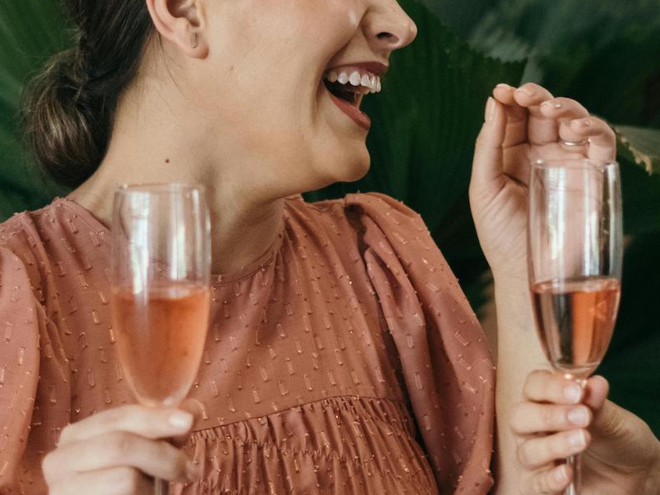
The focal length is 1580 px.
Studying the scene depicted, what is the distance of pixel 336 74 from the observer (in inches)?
59.9

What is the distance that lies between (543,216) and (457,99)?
871mm

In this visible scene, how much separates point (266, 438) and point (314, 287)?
20cm

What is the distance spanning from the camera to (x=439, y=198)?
2185 millimetres

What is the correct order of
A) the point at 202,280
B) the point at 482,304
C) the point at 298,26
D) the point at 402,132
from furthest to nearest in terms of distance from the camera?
1. the point at 482,304
2. the point at 402,132
3. the point at 298,26
4. the point at 202,280

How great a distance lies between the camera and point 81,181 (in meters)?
1.69

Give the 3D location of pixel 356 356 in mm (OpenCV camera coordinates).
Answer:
(27, 110, 1597)

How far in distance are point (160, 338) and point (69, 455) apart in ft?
0.35

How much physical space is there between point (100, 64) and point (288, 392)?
1.25 ft

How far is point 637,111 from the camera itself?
243 centimetres

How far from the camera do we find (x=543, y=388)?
1.20 m

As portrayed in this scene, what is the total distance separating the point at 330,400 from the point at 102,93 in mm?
387

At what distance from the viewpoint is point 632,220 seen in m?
2.17

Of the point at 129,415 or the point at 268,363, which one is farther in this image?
the point at 268,363

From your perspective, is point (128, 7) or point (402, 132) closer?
point (128, 7)

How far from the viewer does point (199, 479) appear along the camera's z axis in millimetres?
1427

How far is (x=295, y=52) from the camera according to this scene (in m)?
1.48

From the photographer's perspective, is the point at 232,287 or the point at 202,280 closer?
the point at 202,280

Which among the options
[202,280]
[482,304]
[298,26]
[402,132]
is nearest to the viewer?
[202,280]

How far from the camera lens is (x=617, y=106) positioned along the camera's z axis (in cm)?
241

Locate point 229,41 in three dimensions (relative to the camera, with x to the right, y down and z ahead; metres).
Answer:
(-0.09, -0.19, 1.50)

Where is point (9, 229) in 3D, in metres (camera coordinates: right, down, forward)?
(-0.29, -0.02, 1.52)

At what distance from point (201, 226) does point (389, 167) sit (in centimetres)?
108
